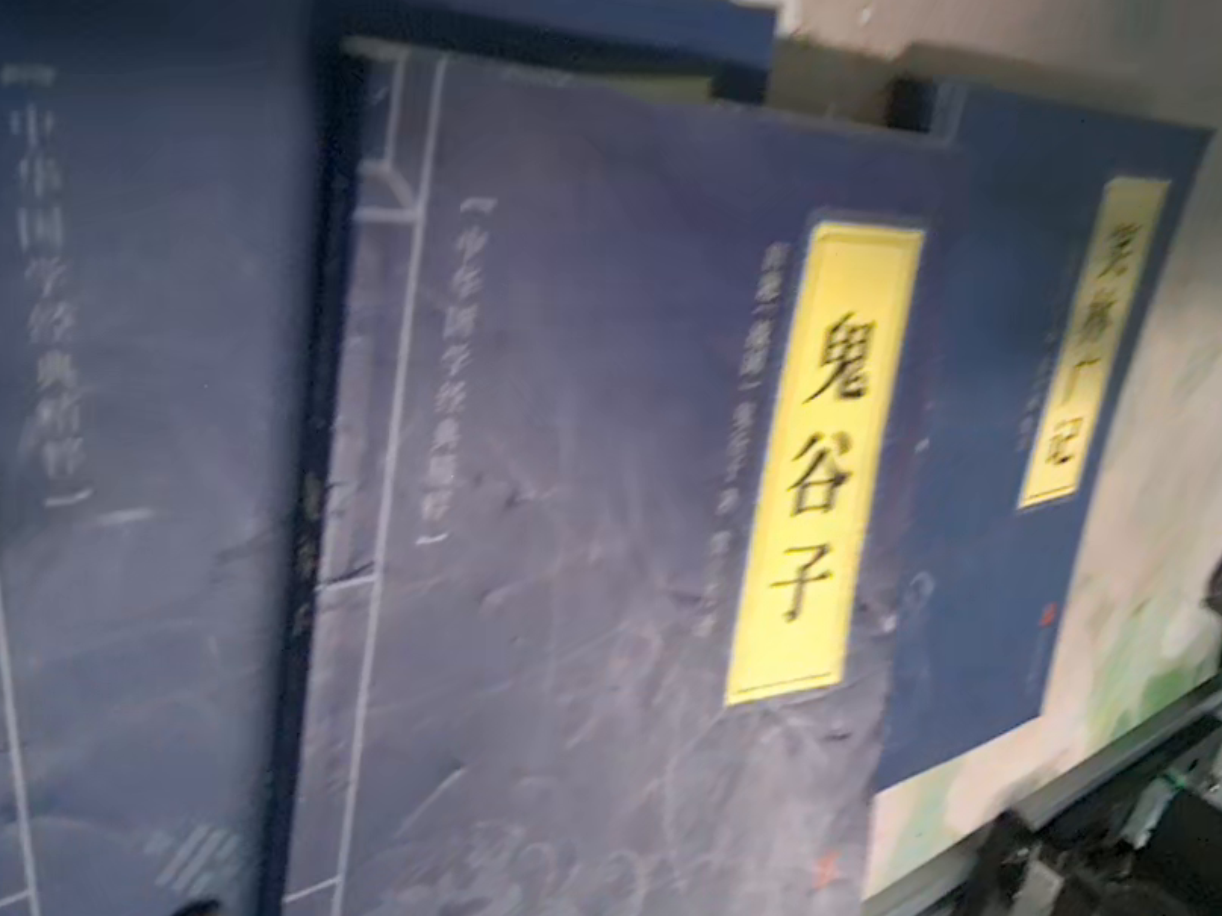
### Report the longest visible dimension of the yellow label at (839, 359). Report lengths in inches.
3.6 inches

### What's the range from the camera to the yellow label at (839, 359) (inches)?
7.8 inches

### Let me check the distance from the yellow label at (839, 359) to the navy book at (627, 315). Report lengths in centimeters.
5.4 centimeters

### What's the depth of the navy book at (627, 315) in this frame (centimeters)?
16.2 centimeters

